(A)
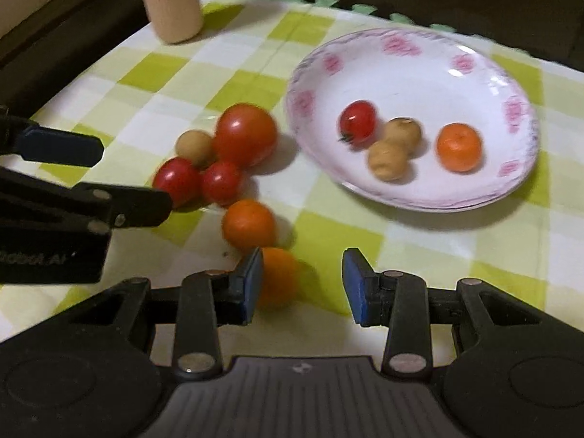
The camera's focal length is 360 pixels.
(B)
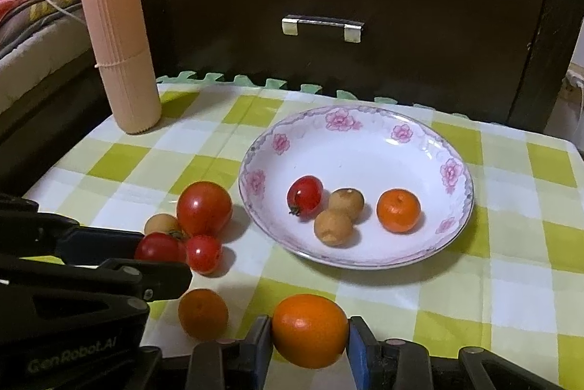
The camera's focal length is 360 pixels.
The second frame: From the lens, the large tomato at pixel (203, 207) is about 25.0 cm away.
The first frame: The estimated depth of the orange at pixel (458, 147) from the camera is 21.6 cm.
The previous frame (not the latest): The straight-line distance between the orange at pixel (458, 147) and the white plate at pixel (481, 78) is 9.4 cm.
